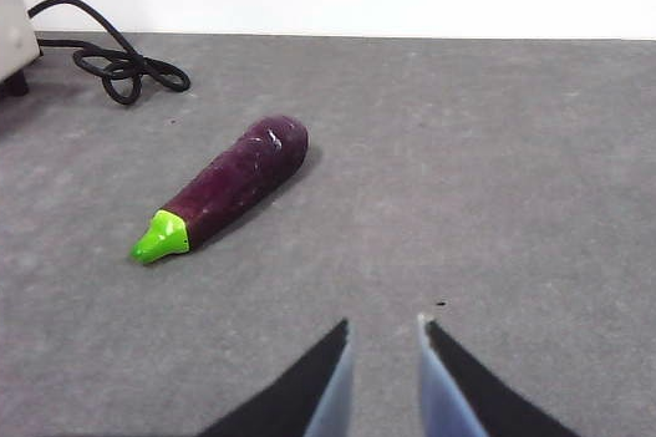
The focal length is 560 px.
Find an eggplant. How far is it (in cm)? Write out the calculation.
Pixel: (267, 156)
Edge pixels: (200, 171), (239, 215)
Size in pixels = sqrt((239 - 200)^2 + (215 - 171)^2) = 59 px
Actual size ≈ 3.7 cm
Depth = focal length * actual size / size in pixels = 560 * 3.7 / 59 = 35.1 cm
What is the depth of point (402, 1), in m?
0.72
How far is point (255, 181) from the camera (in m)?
0.38
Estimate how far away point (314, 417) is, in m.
0.09
